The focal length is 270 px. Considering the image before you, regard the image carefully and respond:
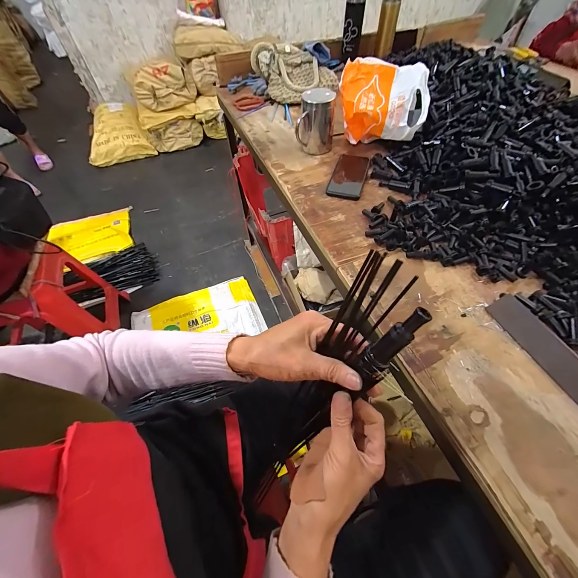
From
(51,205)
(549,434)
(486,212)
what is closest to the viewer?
(549,434)

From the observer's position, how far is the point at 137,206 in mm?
1668

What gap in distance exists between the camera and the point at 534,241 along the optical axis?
455 mm

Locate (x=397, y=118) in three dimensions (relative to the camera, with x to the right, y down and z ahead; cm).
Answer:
(23.7, -37.1, 59.2)

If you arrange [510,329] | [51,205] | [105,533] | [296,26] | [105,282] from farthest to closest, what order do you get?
[296,26]
[51,205]
[105,282]
[510,329]
[105,533]

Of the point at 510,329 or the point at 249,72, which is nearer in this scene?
the point at 510,329

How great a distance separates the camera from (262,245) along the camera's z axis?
1.250 m

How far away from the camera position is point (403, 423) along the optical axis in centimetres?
95.4

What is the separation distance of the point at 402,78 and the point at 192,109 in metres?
1.759

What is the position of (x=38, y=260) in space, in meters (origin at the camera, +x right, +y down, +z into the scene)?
(-0.783, -0.090, 0.848)

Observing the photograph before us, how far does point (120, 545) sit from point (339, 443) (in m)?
0.179

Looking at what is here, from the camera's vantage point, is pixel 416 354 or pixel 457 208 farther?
pixel 457 208

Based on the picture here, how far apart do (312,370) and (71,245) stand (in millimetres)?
1774

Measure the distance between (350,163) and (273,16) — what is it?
2029 mm

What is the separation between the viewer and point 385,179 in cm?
58.5

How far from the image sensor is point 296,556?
23.2cm

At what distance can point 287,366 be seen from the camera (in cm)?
25.6

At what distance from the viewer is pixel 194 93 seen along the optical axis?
1837mm

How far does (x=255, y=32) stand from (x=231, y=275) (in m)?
1.895

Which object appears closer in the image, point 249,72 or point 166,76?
point 249,72

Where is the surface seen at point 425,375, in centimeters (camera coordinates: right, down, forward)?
(18.0, 11.5, 35.9)

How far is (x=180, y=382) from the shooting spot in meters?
0.338

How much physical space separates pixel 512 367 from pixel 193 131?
2261mm
